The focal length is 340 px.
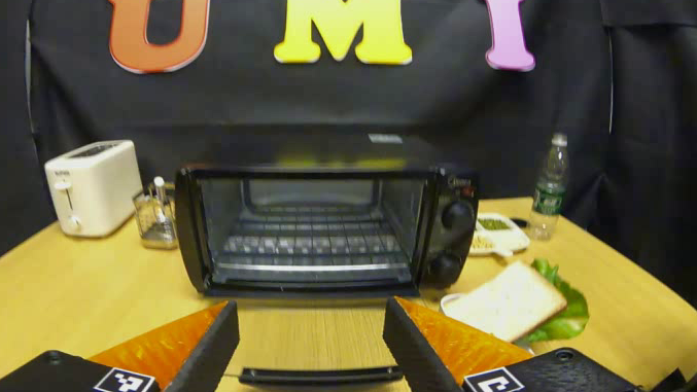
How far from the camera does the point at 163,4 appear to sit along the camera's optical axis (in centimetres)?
55.6

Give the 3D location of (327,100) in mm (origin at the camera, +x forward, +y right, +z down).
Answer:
(689, -43, -237)

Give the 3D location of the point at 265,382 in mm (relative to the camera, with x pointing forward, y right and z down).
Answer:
(227, -63, 178)

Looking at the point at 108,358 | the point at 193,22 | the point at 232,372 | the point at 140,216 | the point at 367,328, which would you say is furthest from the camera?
the point at 193,22

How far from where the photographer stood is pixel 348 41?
661 millimetres

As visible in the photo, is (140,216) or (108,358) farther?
(140,216)

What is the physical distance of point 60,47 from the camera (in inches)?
19.97

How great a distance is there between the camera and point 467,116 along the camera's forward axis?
74.4cm

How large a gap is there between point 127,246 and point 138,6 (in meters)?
0.63

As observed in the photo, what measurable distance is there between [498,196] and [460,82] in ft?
1.16

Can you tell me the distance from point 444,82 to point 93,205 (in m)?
0.78

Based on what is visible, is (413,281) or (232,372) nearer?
(232,372)

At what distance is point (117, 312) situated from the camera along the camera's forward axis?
0.30 meters

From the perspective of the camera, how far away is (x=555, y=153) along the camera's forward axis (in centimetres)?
46.3

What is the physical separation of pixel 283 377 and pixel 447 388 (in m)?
0.21

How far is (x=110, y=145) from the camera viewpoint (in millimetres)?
543

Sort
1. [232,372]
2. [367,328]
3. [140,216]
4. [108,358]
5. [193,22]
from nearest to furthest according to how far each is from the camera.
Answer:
[108,358]
[232,372]
[367,328]
[140,216]
[193,22]

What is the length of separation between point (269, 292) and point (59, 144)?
78.0 cm

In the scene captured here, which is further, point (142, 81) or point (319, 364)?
point (142, 81)

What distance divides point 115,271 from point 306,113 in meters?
0.52

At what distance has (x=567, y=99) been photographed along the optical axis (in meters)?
0.74

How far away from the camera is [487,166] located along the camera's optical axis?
792mm

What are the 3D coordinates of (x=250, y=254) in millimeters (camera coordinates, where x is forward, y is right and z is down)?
(403, -123, 87)
